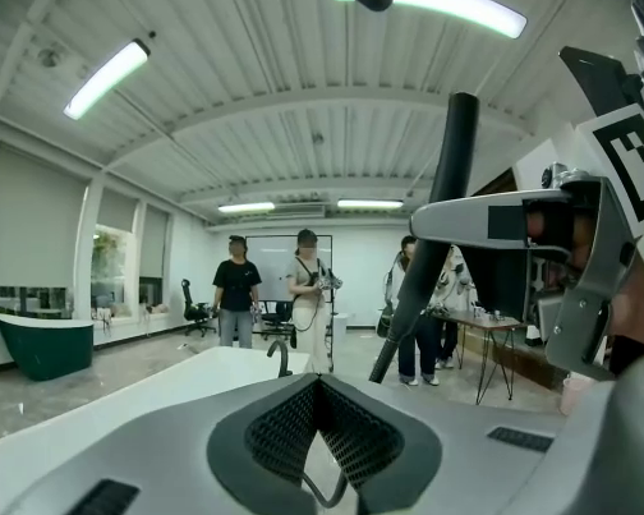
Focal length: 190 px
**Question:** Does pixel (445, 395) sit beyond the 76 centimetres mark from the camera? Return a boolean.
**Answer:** true

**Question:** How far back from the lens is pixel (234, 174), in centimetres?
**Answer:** Depth: 300.0 centimetres.

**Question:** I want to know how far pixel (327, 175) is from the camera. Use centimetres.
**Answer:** Somewhere near 316.9 centimetres.

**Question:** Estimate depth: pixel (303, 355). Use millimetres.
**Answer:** I'd say 1178 millimetres.

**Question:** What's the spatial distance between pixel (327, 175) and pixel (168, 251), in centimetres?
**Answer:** That's roughly 347.2 centimetres.

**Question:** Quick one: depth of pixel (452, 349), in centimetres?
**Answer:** 199.9 centimetres or so.

